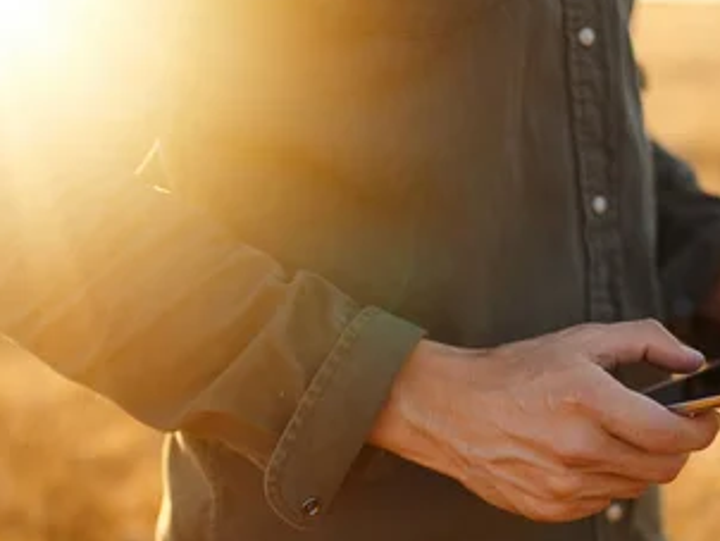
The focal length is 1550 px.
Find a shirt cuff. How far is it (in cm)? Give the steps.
Position in the image: (337, 415)
Edge pixels: (282, 518), (392, 315)
Apparent size = sqrt((392 - 282)^2 + (518 - 315)^2) = 231 px
Actual size ≈ 11.2 cm
Distance = focal length * actual size / apparent size = 1550 * 11.2 / 231 = 75.2 cm
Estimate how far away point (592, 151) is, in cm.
86.0
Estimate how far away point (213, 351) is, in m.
0.752
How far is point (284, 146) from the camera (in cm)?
80.1
